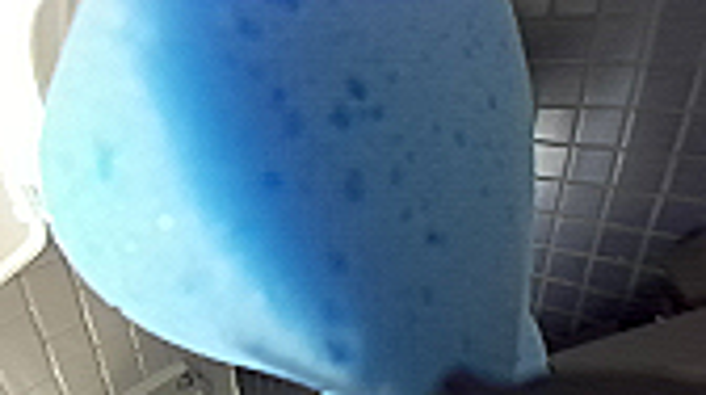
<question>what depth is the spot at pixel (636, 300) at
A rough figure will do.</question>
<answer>around 20 inches</answer>
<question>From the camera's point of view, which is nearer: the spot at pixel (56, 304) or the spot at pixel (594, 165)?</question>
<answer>the spot at pixel (594, 165)</answer>
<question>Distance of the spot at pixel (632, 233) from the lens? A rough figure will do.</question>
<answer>around 19 inches</answer>
